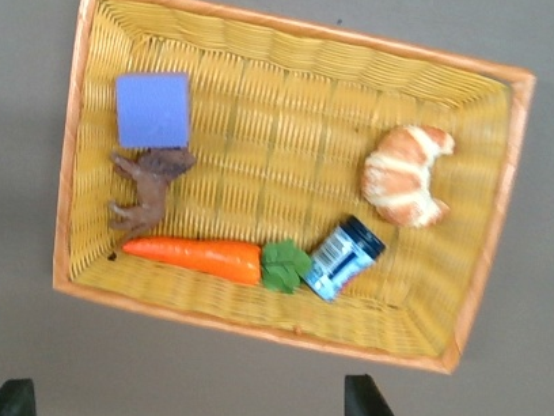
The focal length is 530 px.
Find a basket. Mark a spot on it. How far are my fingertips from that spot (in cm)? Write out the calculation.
Where the fingertips would meet: pixel (192, 384), depth ≈ 16.4 cm
Basket: pixel (295, 98), depth ≈ 50.7 cm
Ahead = object depth - fingertip depth = 50.7 - 16.4 = 34.3 cm
Right of the fingertips ≈ 7.7 cm
Down from the fingertips ≈ -15.0 cm
Distance = √(ahead² + right² + down²) = √(34.3² + 7.7² + (-15.0)²) = 38.2 cm
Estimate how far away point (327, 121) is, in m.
0.51
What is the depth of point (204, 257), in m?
0.52
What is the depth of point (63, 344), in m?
0.56
